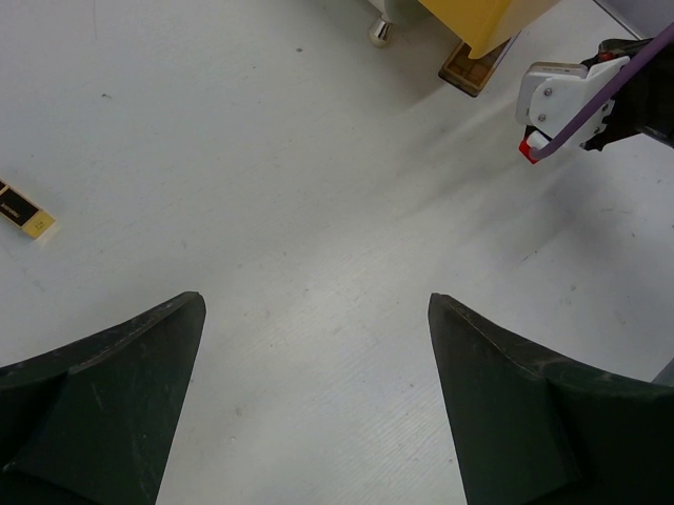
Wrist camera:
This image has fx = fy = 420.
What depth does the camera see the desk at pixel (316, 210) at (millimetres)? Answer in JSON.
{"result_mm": 393}
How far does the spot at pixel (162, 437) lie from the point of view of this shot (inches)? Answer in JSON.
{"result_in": 4.6}
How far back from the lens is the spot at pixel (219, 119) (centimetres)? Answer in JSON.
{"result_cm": 41.3}
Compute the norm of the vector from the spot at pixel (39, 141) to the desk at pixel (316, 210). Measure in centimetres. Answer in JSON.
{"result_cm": 26.7}
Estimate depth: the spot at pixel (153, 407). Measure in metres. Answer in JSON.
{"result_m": 0.110}
